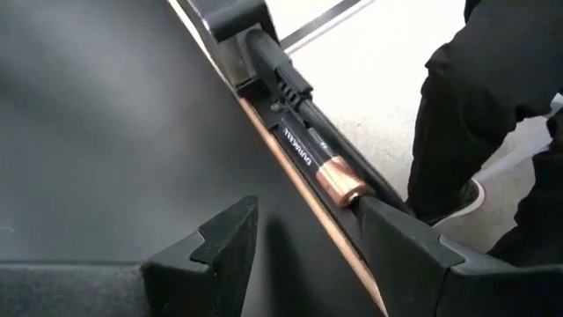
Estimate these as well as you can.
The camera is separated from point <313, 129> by 0.12m.
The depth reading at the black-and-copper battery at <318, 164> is 0.12m.
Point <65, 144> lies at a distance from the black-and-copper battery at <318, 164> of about 0.18m.
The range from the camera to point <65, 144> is 0.19m.
